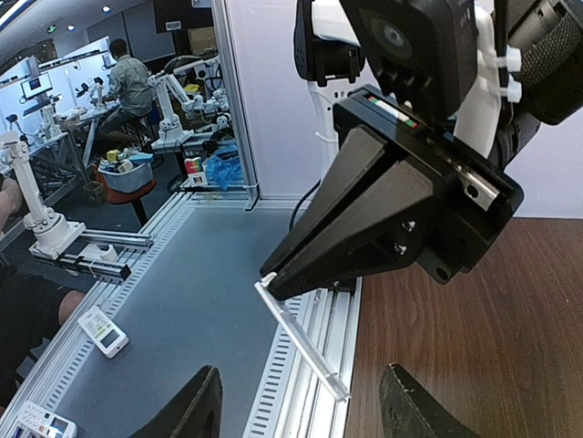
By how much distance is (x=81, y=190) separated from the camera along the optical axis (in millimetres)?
2908

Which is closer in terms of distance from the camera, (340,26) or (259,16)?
(340,26)

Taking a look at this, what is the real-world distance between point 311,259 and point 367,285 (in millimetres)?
451

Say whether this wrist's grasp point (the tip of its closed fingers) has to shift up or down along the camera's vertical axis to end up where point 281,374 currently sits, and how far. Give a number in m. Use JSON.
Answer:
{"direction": "down", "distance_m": 0.174}

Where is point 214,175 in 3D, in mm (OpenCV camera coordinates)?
(-247, -126, 916)

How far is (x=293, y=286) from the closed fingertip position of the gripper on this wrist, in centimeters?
4.2

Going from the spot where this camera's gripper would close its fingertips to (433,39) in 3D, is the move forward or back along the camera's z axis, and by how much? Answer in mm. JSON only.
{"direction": "back", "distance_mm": 30}

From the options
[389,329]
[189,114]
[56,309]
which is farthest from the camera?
[189,114]

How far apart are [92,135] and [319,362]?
12.180ft

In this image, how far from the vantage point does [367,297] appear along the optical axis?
51.7 cm

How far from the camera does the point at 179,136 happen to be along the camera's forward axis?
1255 mm

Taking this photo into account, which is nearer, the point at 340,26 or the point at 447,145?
the point at 447,145

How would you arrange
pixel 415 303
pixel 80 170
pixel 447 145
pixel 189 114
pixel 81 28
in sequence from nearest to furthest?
pixel 447 145
pixel 415 303
pixel 189 114
pixel 80 170
pixel 81 28

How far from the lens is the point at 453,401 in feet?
1.09

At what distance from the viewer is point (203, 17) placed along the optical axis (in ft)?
2.15

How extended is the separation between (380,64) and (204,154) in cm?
118.3

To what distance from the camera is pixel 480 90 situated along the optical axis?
0.09 metres

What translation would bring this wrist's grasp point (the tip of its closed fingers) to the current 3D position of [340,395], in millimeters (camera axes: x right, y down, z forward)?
(14, 9, 5)

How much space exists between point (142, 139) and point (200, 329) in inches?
126.04

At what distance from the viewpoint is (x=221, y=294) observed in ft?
1.83

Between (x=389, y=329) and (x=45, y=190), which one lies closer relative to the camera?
(x=389, y=329)

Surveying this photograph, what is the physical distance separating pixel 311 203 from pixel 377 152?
0.03 m

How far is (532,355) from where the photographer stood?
351 mm

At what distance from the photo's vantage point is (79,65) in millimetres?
2817

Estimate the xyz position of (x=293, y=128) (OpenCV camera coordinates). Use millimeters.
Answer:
(-5, -209, 709)

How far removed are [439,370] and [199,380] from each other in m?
0.42

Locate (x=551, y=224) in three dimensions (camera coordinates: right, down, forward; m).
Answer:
(0.642, 0.017, 0.591)
